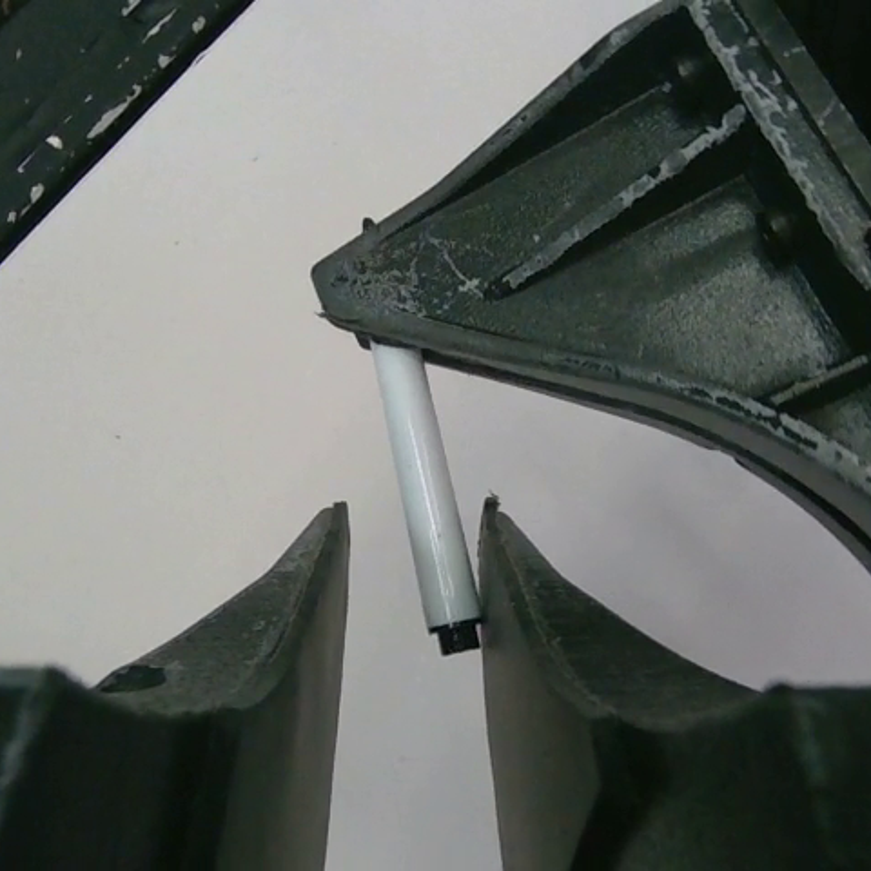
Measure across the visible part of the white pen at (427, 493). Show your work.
True size ≈ 5.5 cm
Edge pixels: (396, 348), (461, 650)
Size in the image = sqrt((461 - 396)^2 + (650 - 348)^2) = 309 px
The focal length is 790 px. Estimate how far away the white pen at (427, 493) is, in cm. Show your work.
Distance = focal length * true size / size in the image = 790 * 5.5 / 309 = 14.1 cm
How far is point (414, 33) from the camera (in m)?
0.302
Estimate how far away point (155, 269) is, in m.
0.269
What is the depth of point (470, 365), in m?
0.140
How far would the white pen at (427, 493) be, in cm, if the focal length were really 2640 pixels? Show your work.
Distance = focal length * true size / size in the image = 2640 * 5.5 / 309 = 47.0 cm
